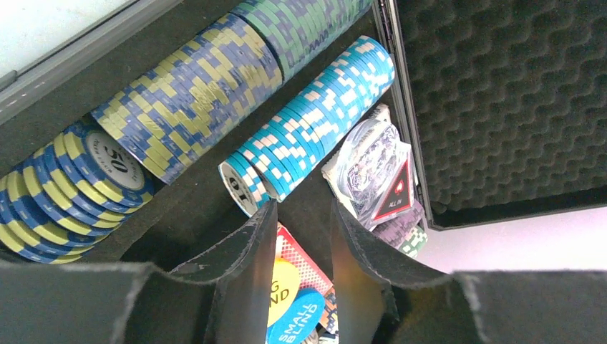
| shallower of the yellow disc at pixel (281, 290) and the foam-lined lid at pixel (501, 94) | The yellow disc |
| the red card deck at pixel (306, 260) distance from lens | 20.6 cm |
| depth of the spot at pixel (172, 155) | 11.5 cm |
